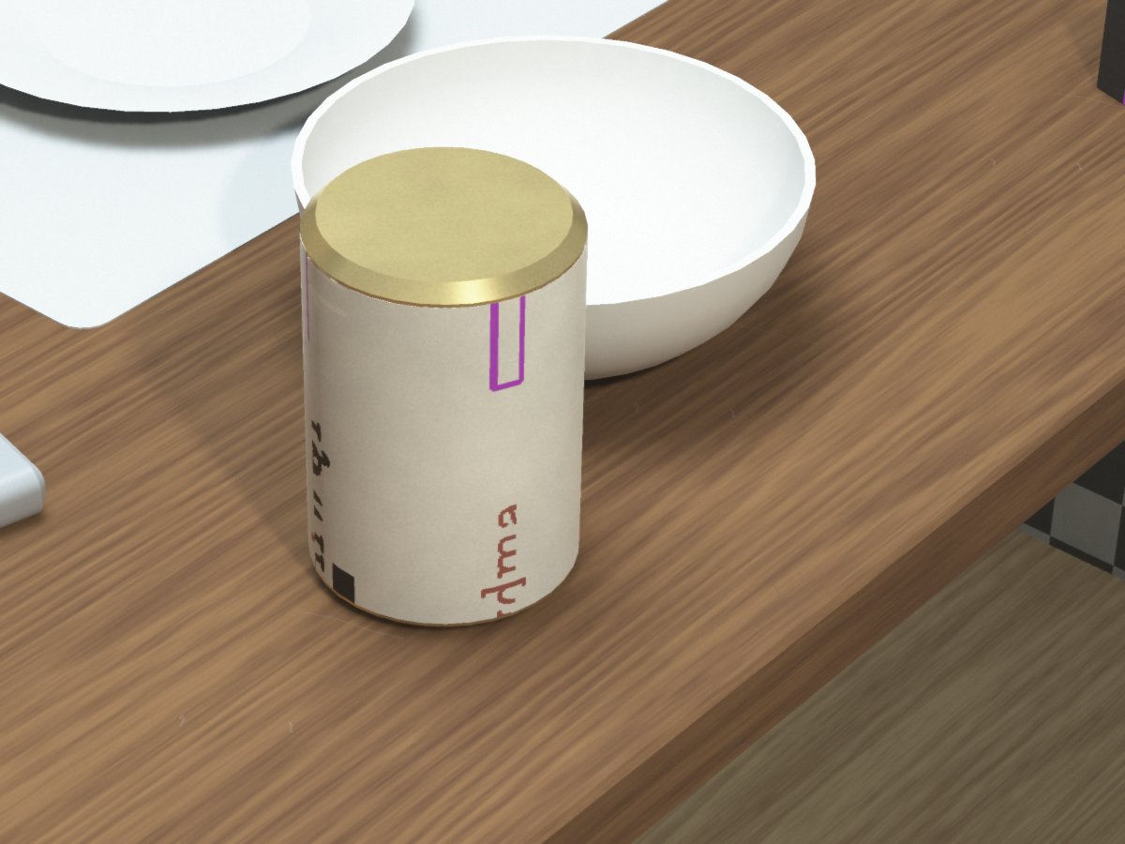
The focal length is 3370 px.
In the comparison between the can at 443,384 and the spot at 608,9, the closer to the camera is the can at 443,384.
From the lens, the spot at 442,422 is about 0.856 m away.
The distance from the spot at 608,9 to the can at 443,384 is 0.363 m.
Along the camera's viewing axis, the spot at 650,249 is 1.046 m out.
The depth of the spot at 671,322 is 0.948 m.
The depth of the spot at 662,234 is 1.048 m.
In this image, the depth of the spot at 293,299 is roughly 1.029 m.
